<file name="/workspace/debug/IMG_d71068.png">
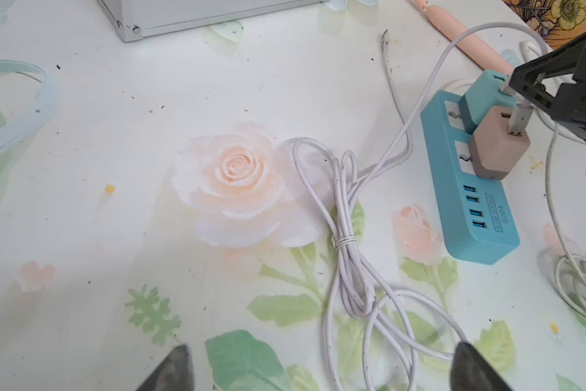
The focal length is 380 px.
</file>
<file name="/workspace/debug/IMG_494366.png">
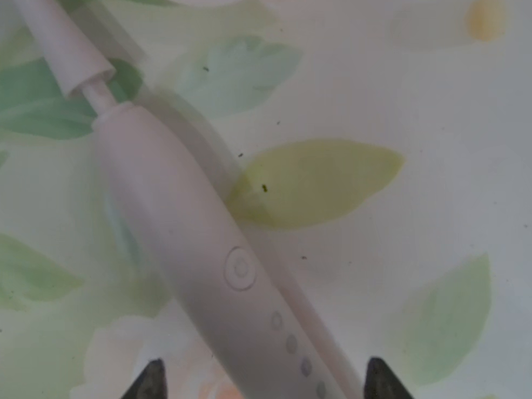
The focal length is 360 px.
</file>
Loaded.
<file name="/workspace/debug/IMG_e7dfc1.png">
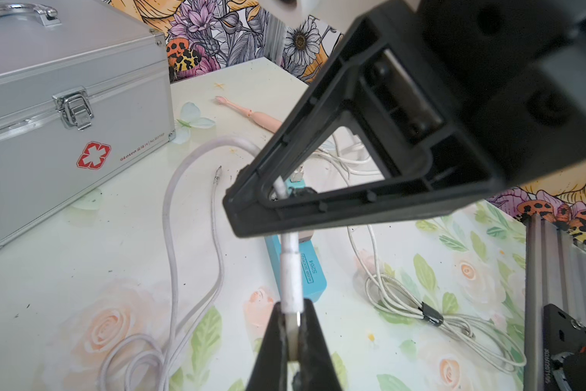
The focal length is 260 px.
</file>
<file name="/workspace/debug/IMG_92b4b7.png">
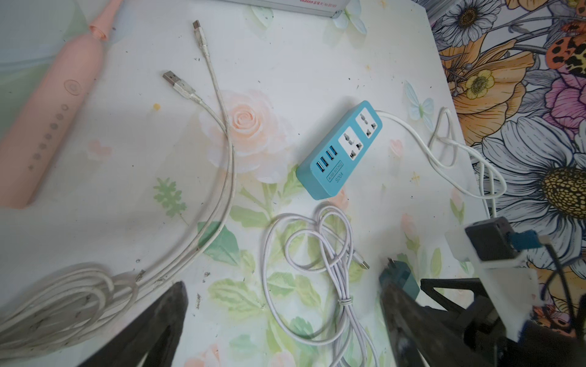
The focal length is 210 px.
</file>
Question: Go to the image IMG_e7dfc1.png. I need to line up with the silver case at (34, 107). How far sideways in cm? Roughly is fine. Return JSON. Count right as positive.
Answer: {"right_cm": -24}

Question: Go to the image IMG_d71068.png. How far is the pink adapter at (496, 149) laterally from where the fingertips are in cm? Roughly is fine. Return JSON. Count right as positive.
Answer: {"right_cm": 14}

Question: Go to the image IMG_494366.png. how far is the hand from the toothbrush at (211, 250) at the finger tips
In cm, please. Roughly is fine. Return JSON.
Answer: {"value_cm": 4}

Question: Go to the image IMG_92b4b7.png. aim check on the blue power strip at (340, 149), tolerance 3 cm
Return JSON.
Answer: {"value": false}

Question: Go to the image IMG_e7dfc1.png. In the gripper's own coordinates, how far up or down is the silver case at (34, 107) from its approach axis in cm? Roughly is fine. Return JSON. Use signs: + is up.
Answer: {"up_cm": 3}

